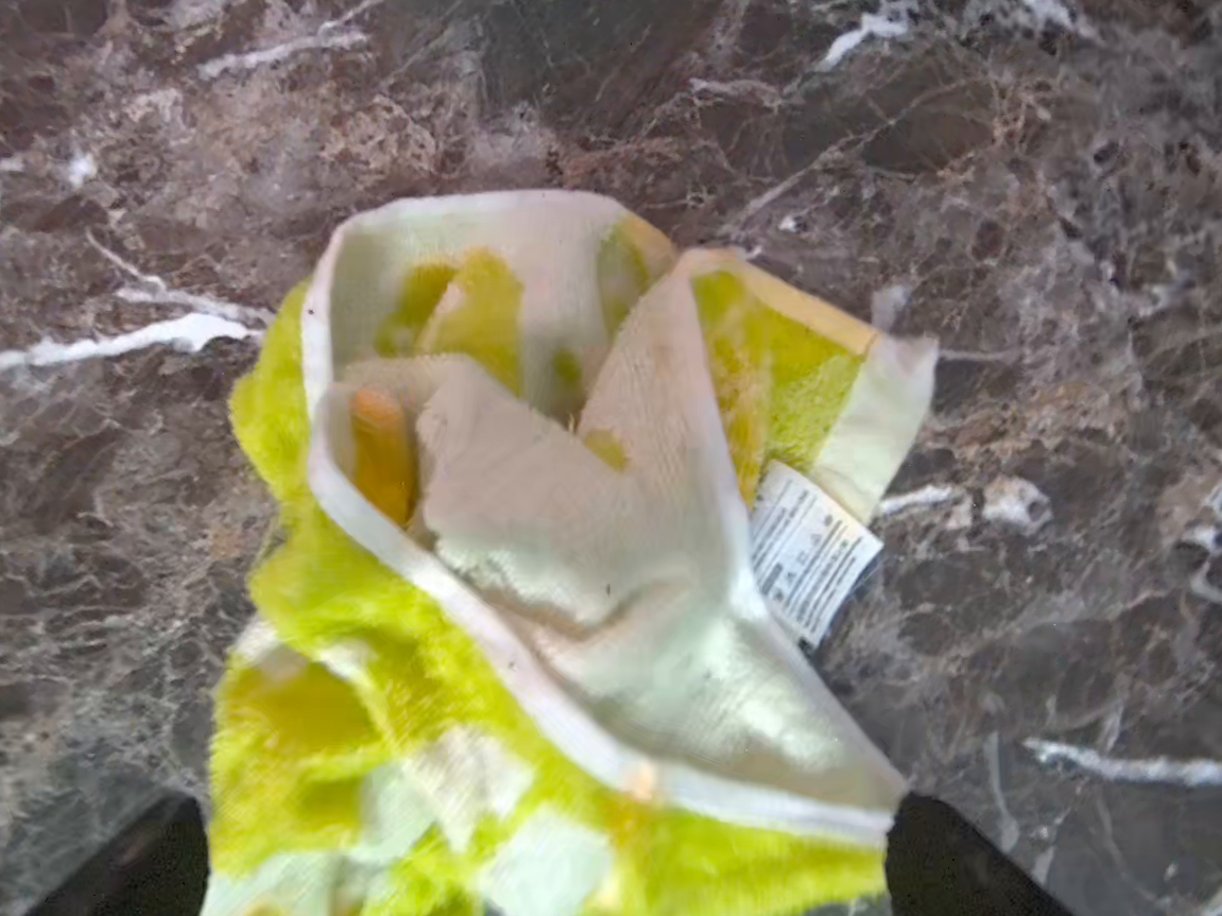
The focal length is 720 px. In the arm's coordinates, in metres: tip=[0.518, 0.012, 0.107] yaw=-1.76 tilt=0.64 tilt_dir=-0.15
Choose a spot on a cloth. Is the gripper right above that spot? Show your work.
Cloth: pixel (532, 721)
Where the gripper would land: (549, 750)
Gap right in the picture: about -0.003 m
Gap up in the picture: about 0.005 m
Picture right, in the arm's axes = (cos(yaw), sin(yaw)) = (cos(-1.76), sin(-1.76)) = (-0.188, -0.982)
Picture up, in the arm's axes = (-sin(yaw), cos(yaw)) = (0.982, -0.188)
Move = gap right * picture right + gap up * picture up = -0.003 * (-0.188, -0.982) + 0.005 * (0.982, -0.188) = (0.005, 0.002) m
Target = tip + move = (0.518, 0.012) + (0.005, 0.002) = (0.523, 0.014) m
Distance to move = sqrt(0.005^2 + 0.002^2) = 0.005 m
Lined up (within 0.02 m)? 0.005 < 0.02, so yes
